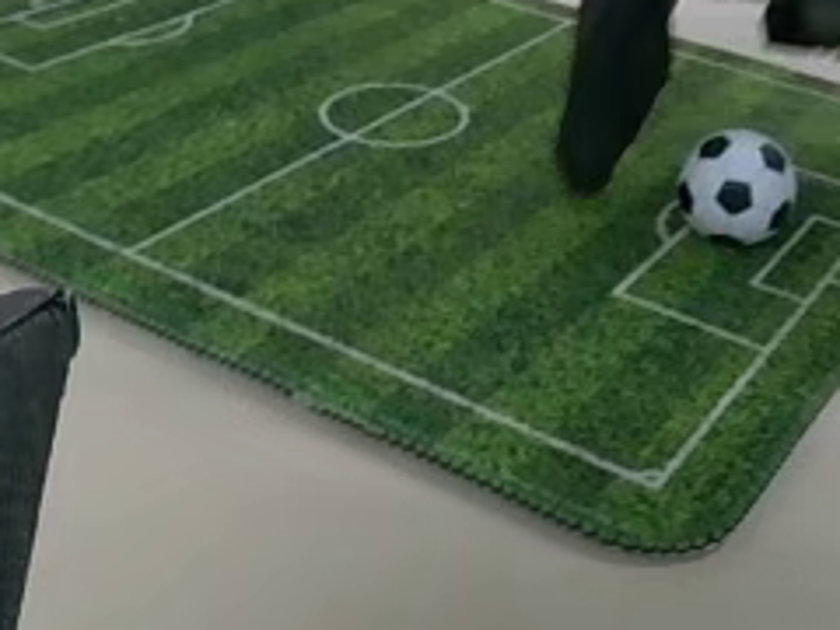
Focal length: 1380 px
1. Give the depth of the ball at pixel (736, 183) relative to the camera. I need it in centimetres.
Maybe 26.4 centimetres.
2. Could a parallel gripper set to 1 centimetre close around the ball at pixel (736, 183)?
Nope
